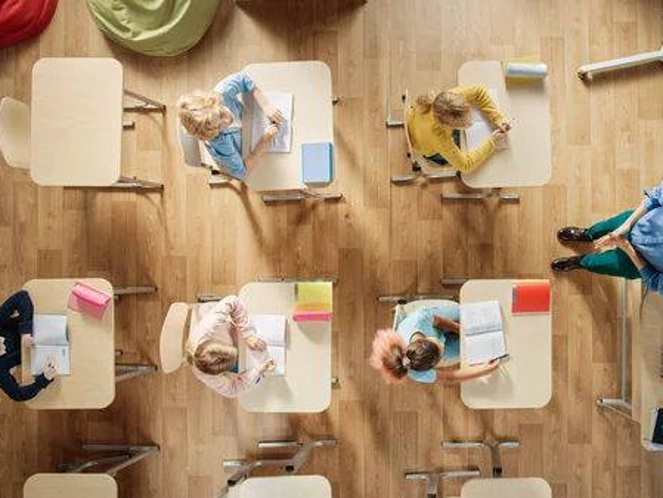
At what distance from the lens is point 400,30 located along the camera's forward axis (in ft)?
10.5

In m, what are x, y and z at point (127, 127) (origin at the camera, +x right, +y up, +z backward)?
(-1.34, 0.80, -3.39)

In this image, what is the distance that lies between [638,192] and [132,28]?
3.40 metres

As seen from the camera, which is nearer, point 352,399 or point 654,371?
point 654,371

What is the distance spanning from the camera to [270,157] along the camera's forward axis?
8.66 ft

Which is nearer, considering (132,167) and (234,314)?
(234,314)

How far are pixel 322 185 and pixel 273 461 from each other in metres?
1.80

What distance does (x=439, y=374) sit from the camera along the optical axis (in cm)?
250

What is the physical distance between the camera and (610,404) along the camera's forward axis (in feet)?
9.77

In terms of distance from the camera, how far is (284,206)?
327 cm

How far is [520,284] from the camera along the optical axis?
246cm

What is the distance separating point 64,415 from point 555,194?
3543 mm

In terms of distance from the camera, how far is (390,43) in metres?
3.20

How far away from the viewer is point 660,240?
2178 millimetres

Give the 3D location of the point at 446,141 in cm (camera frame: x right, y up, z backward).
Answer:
(58, 54, -242)

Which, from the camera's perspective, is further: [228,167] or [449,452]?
[449,452]

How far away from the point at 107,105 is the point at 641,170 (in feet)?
10.7

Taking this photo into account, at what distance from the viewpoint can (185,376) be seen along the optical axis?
330cm

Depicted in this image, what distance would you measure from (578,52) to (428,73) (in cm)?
99

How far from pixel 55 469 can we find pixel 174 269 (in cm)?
152

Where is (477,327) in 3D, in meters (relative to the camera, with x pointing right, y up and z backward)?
(0.76, -0.40, -2.47)
